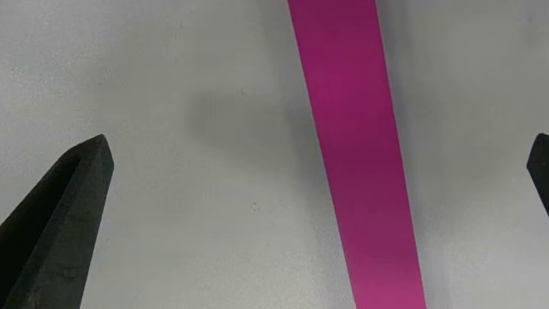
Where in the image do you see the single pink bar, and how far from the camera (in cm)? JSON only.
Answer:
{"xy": [360, 161], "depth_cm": 14.0}

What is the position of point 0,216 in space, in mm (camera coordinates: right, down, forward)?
(-80, 18, 156)

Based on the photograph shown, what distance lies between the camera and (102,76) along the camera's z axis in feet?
0.471

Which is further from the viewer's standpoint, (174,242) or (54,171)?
(174,242)

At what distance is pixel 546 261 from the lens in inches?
6.32

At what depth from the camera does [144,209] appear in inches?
6.12

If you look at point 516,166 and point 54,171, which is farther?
point 516,166

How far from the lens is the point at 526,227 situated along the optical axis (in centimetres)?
15.7

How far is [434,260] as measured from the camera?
0.527 feet

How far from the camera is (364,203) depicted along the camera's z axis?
14.4cm

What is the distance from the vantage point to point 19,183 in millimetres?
153

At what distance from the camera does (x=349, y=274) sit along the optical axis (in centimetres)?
15.1

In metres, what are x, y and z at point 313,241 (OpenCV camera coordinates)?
(0.012, 0.026, 0.159)

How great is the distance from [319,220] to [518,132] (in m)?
0.061

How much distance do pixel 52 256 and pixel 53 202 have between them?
1.3 centimetres

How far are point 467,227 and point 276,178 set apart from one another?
0.192ft
